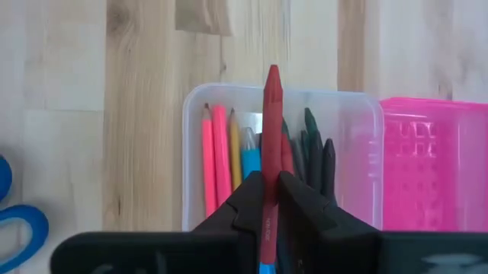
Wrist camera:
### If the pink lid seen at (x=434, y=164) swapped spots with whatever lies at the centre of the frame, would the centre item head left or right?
right

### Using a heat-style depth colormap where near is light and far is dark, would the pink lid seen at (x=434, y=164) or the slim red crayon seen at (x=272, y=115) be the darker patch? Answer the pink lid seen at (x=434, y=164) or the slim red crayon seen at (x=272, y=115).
the pink lid

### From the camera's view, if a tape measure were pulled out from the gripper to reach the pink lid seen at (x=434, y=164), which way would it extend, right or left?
right

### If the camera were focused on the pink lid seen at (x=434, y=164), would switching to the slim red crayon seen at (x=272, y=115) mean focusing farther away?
no

